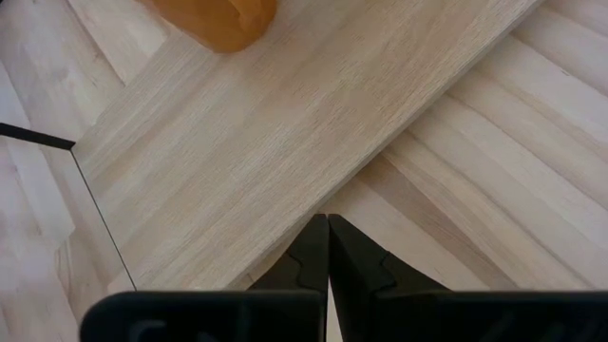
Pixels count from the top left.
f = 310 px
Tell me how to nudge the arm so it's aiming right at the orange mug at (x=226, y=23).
6.1 cm left and 7.8 cm up should do it.
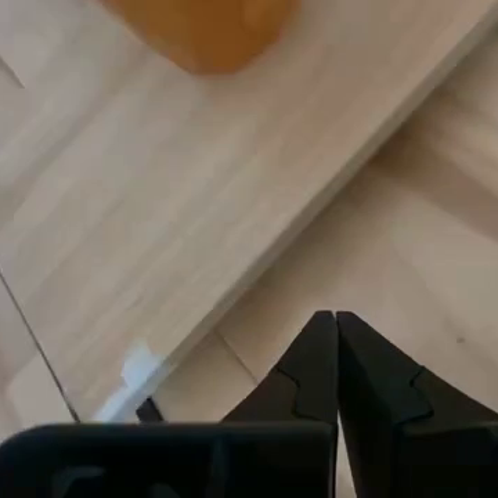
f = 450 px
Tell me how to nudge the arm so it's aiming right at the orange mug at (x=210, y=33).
4.9 cm left and 7.7 cm up should do it.
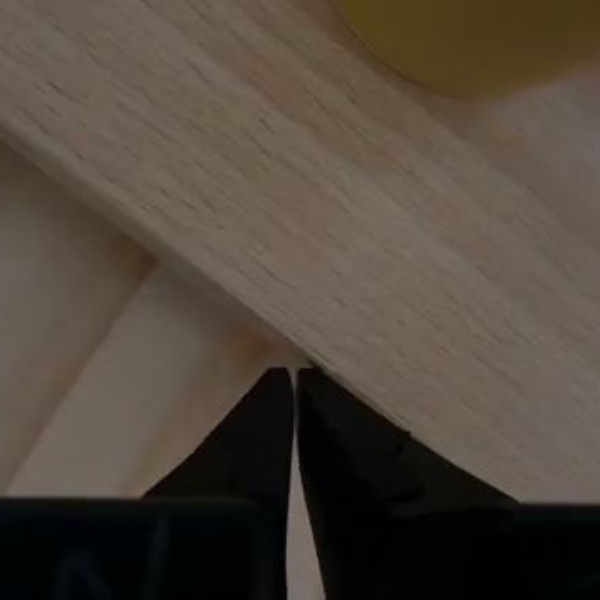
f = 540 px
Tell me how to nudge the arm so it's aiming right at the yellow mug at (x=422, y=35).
2.7 cm right and 7.1 cm up should do it.
